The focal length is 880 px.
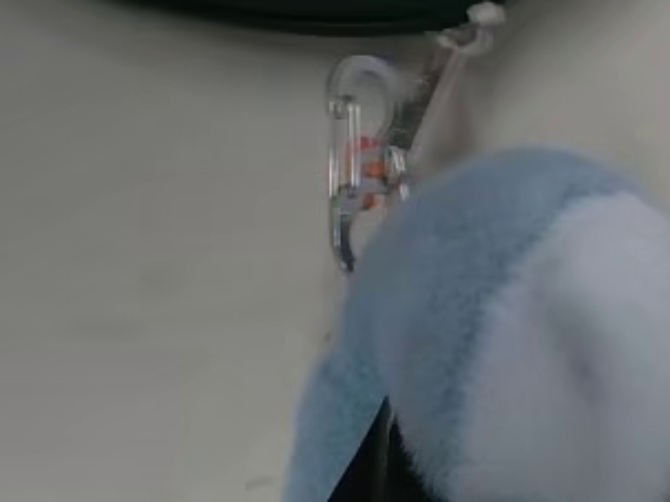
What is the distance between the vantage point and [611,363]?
6.5 cm

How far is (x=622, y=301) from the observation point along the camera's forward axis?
68 mm

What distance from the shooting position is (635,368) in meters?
0.065

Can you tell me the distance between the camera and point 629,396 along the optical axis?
0.064 meters

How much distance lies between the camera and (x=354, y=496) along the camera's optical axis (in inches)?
2.61

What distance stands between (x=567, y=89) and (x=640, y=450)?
0.100 metres

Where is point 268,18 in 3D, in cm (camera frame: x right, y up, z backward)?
(-1.0, 3.6, -13.9)

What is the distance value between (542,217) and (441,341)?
0.56 inches

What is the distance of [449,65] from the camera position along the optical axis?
0.481 feet

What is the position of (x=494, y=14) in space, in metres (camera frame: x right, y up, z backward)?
(0.026, 0.038, -0.142)

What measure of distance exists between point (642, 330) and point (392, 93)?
85 mm

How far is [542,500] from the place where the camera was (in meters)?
0.062

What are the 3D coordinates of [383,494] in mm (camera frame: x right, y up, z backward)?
(4, -19, -66)

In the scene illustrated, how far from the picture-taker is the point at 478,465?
6.4 cm

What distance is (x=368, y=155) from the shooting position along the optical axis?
14.0 centimetres

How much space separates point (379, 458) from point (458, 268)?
1.7 centimetres
